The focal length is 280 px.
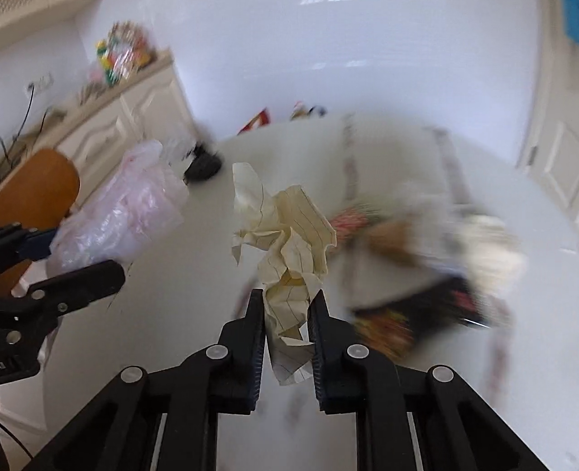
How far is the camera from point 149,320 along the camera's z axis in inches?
7.87

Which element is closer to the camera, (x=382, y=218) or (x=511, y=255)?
(x=511, y=255)

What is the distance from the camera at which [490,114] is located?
0.956 m

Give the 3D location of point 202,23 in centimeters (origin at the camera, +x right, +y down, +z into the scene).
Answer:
(-37.5, -91.3, 90.9)

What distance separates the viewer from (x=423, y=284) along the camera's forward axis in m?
0.178

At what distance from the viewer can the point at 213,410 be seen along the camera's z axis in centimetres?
6.1

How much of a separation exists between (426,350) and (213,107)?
1.363 metres

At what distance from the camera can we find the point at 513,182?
226 mm

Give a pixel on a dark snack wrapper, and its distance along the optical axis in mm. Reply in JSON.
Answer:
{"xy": [417, 308], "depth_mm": 162}

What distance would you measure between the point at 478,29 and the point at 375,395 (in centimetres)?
130.5

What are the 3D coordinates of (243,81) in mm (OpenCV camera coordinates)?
(-204, -689, 1110)

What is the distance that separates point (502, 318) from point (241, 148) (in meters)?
0.350

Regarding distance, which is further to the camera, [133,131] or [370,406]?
[133,131]

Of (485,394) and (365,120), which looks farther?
(365,120)

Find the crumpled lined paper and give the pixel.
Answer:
[286,245]

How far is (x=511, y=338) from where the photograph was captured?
134mm

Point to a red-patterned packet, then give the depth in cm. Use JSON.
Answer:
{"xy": [347, 219], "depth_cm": 23.1}

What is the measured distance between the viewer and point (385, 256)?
0.203 m

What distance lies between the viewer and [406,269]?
0.191m

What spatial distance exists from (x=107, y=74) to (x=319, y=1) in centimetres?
95.7
